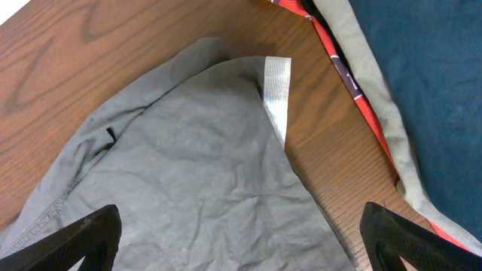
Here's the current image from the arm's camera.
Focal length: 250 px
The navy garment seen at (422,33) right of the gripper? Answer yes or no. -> Yes.
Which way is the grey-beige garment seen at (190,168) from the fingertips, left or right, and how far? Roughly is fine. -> Left by 51 mm.
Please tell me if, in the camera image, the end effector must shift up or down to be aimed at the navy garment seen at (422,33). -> Up.
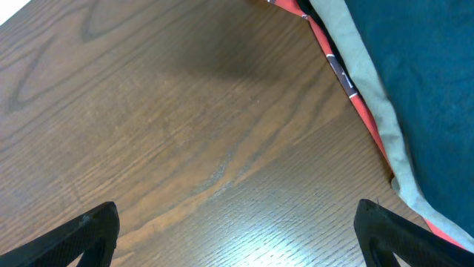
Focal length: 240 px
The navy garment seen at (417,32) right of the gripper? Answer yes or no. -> Yes.
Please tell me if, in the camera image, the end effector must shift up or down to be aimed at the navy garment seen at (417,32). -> Up.
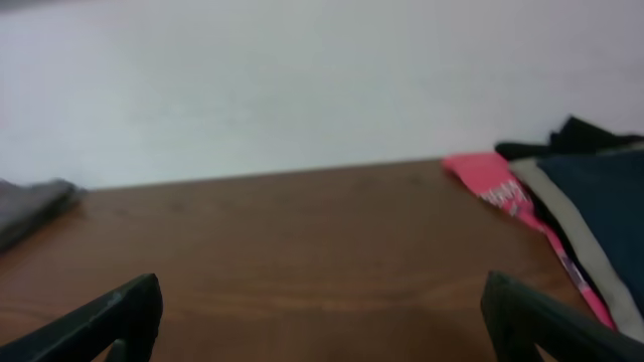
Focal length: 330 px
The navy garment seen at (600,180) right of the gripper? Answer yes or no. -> Yes.
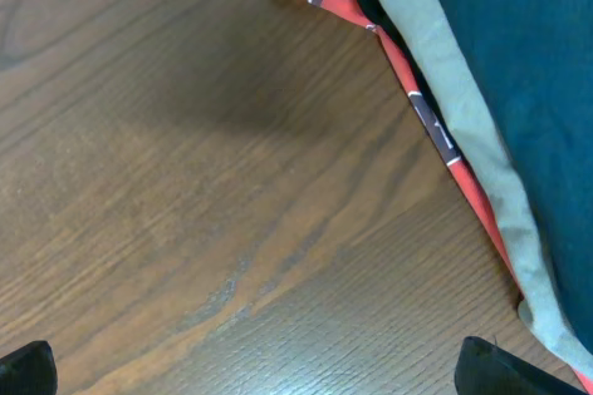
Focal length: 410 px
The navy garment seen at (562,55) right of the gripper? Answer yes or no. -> Yes.
